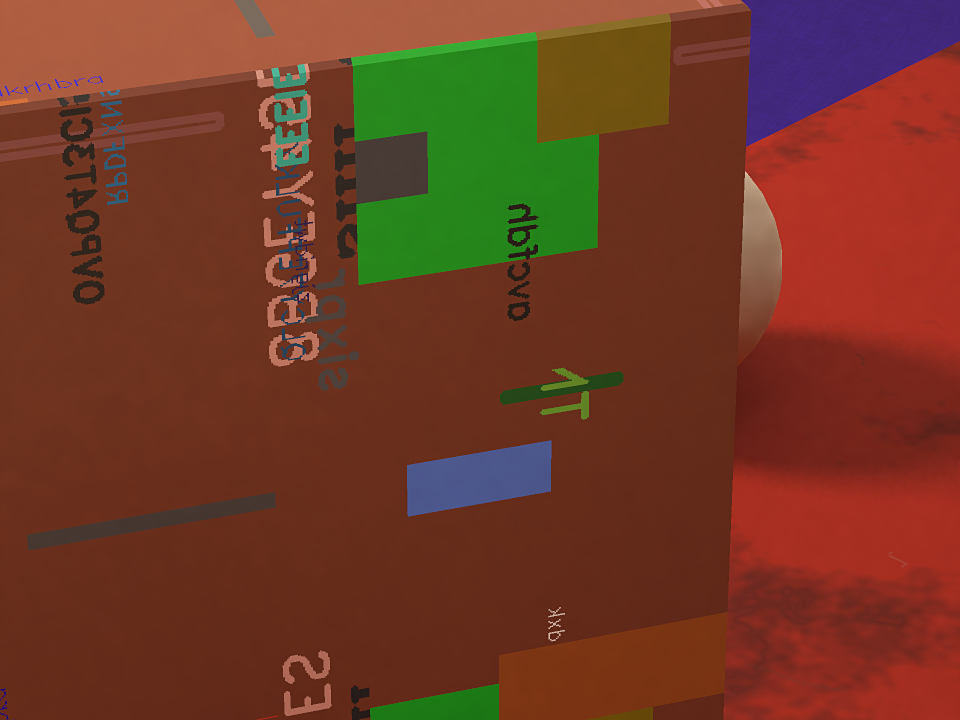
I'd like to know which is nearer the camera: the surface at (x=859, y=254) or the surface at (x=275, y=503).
the surface at (x=275, y=503)
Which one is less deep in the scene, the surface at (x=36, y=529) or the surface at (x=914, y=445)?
the surface at (x=36, y=529)
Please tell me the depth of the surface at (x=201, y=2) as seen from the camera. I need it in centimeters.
~42.7 centimetres
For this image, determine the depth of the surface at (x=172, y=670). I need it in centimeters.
~44.9 centimetres
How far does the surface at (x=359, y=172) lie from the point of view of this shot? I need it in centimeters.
~42.0 centimetres
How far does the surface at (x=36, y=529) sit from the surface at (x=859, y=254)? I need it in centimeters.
~37.2 centimetres
